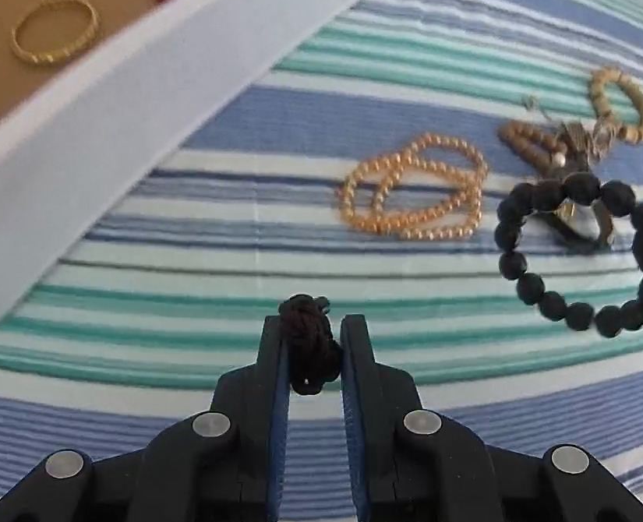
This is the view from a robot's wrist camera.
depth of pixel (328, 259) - 26.9 cm
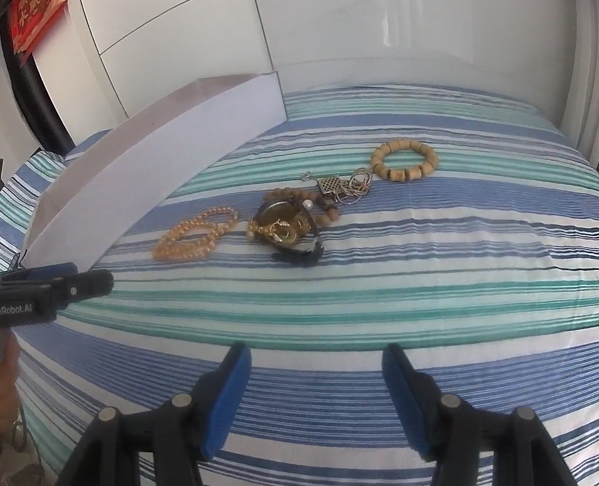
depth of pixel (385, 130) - 37.6 cm
